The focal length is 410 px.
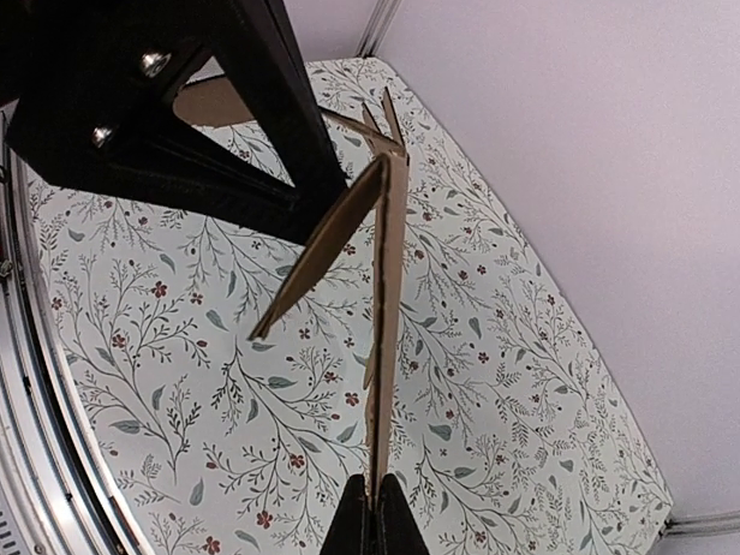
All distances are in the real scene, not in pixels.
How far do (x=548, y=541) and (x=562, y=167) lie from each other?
1.843 feet

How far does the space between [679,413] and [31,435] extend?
0.905 meters

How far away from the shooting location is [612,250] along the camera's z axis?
0.564 meters

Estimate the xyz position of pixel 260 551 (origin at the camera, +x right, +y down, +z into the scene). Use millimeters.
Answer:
(-112, 280, 343)

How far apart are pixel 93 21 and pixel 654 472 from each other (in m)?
0.873

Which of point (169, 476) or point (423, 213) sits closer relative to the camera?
point (169, 476)

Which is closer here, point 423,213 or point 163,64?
point 163,64

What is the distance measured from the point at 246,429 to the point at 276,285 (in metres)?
0.175

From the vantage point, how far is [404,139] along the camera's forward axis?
0.693 m

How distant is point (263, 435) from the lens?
0.403m

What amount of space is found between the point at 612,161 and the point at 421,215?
1.010 ft

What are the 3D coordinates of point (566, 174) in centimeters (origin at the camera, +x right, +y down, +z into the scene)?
(31.2, -16.4, 58.8)

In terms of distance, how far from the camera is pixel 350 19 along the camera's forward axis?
0.720 m

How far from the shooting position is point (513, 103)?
0.615 m

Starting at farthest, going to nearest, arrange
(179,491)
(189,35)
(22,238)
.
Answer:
1. (22,238)
2. (179,491)
3. (189,35)

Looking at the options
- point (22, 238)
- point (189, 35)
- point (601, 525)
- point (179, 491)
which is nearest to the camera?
point (189, 35)

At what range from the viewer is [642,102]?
1.453 feet

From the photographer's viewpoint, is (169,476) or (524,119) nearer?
(169,476)

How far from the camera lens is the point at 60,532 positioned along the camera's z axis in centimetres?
27.2

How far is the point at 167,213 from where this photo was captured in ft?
1.554

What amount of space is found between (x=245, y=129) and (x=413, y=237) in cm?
30.5

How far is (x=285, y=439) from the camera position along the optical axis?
409 millimetres

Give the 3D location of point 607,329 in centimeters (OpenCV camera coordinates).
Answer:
(40.4, 8.8, 61.4)
